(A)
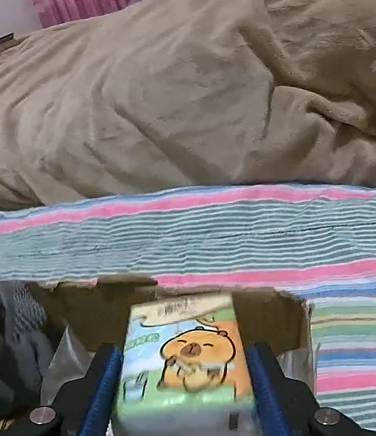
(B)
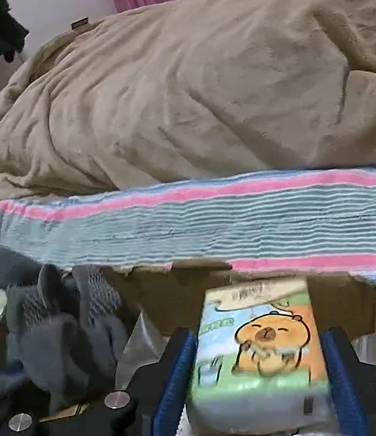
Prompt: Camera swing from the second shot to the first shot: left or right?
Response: right

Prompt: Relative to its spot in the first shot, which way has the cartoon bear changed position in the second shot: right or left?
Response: right

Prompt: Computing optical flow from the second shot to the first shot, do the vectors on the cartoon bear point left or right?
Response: left

